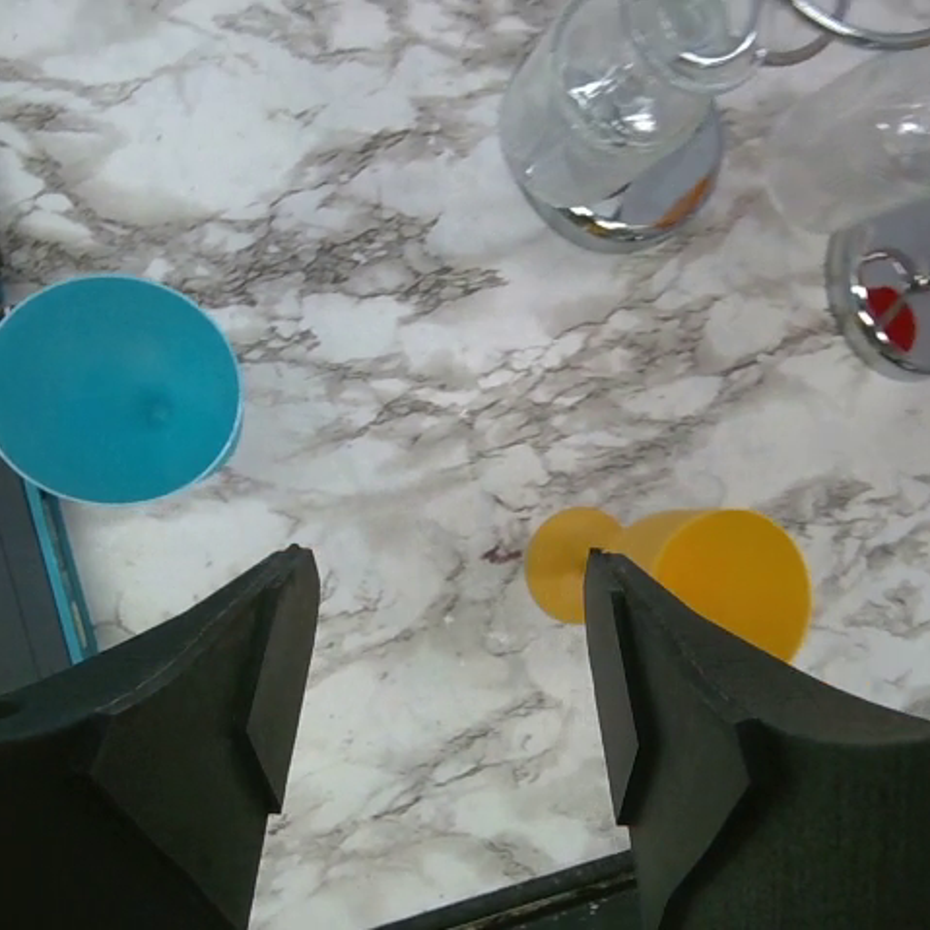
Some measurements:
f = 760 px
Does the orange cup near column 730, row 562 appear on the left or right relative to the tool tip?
Confirmed: right.

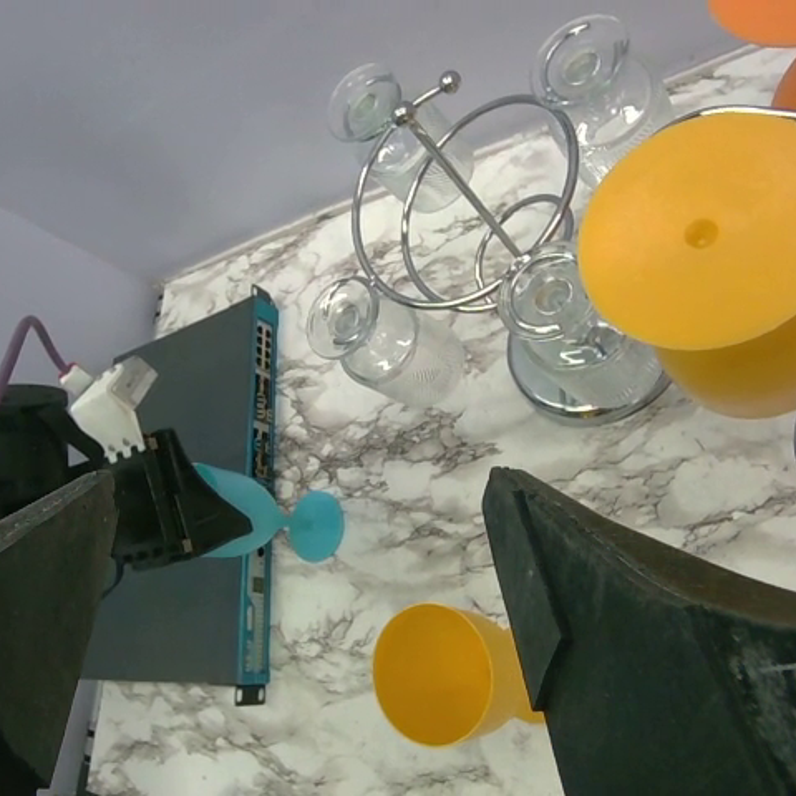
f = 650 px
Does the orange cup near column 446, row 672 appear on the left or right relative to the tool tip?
Confirmed: right.

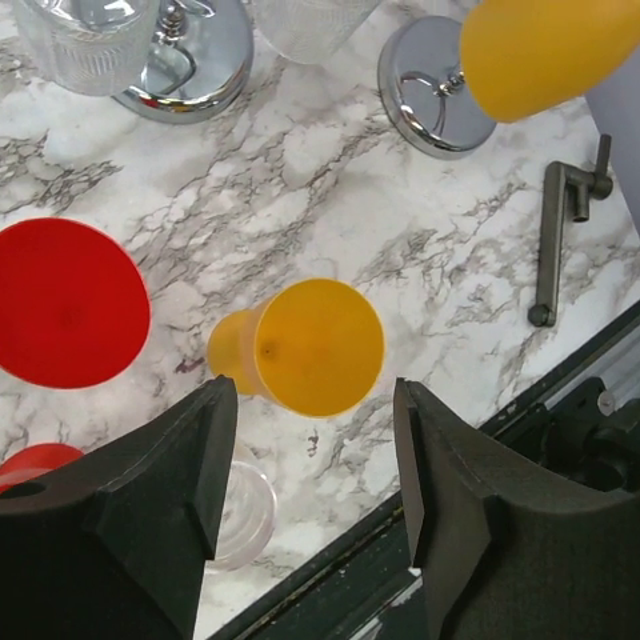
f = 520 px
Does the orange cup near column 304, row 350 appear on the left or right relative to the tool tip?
Confirmed: left.

